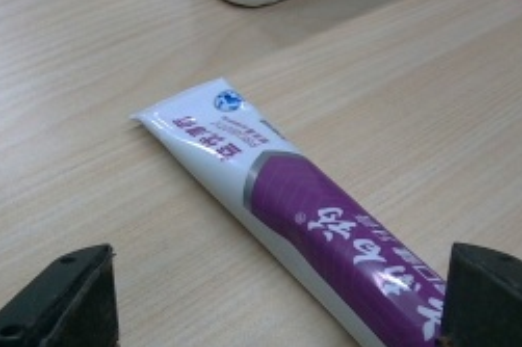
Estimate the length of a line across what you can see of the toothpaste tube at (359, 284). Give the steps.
True size ~ 2.9 cm
Edges: (330, 313), (402, 243)
Size in pixels = sqrt((402 - 330)**2 + (313 - 243)**2) = 100 px
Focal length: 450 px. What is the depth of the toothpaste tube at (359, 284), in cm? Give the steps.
Depth = focal length * true size / size in pixels = 450 * 2.9 / 100 = 13.1 cm
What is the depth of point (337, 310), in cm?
13.3
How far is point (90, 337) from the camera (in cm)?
8.5
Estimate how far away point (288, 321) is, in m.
0.14
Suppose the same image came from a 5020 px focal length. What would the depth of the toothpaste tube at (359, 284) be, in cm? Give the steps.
Depth = focal length * true size / size in pixels = 5020 * 2.9 / 100 = 145.6 cm
